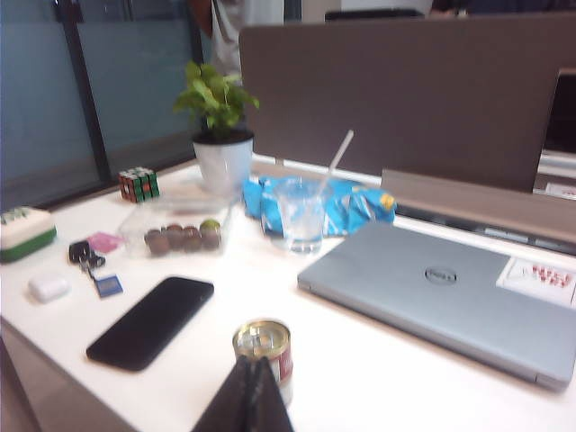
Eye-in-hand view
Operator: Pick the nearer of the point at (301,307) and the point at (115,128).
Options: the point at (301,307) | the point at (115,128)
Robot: the point at (301,307)
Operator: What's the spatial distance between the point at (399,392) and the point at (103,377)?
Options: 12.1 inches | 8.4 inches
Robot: 12.1 inches
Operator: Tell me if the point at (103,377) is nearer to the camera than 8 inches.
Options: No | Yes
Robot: No
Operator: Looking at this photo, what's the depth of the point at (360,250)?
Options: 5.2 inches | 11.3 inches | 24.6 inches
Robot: 24.6 inches
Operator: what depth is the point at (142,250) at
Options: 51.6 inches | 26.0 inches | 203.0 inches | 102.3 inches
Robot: 26.0 inches
